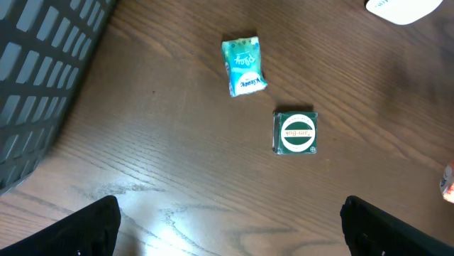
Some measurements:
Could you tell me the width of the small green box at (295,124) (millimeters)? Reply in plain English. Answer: The breadth of the small green box at (295,124) is about 66mm.
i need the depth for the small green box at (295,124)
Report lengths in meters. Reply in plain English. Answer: The distance from the camera to the small green box at (295,124) is 0.342m.
